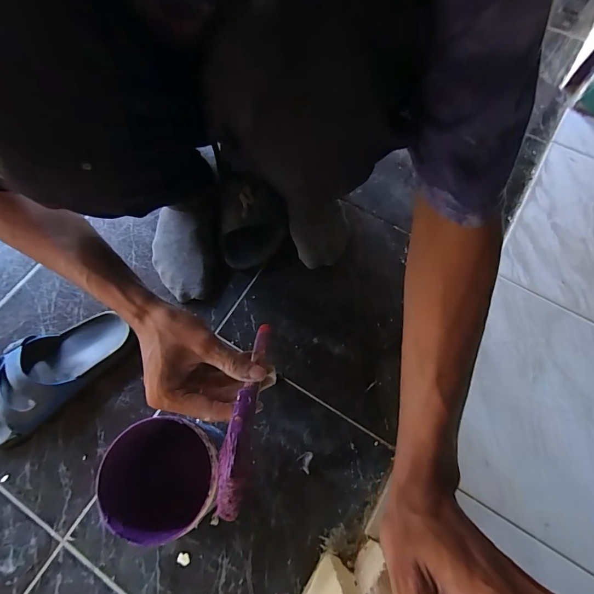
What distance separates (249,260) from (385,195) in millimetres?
256

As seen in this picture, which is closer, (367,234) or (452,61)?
(452,61)

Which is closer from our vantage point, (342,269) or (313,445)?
(313,445)

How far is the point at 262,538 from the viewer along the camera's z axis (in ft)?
1.415

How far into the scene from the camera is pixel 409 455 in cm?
27.0

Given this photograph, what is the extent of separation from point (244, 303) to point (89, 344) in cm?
21.9

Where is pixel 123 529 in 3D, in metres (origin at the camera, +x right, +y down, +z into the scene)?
(-0.154, 0.205, 0.318)

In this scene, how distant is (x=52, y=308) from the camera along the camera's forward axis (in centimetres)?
53.8

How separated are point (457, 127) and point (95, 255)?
32.1cm

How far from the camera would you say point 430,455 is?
26.2 centimetres

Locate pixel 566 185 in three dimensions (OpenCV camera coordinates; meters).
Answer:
(0.453, -0.187, 0.605)

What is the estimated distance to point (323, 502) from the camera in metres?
0.447

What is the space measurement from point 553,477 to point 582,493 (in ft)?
0.117

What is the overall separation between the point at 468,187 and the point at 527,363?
1.163ft

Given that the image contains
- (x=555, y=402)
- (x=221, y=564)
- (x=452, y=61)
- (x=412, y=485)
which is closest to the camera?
(x=452, y=61)

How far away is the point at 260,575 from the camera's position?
0.419 m

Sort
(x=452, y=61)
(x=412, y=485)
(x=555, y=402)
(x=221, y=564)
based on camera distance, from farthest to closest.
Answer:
(x=555, y=402), (x=221, y=564), (x=412, y=485), (x=452, y=61)

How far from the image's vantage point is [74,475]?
0.460 m

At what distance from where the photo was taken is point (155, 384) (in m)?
0.298

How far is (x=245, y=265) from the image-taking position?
1.836 feet

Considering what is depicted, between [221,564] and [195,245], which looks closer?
[221,564]

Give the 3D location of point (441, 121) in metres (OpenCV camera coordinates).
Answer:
(0.096, -0.116, 0.239)

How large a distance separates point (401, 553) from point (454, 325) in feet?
0.520
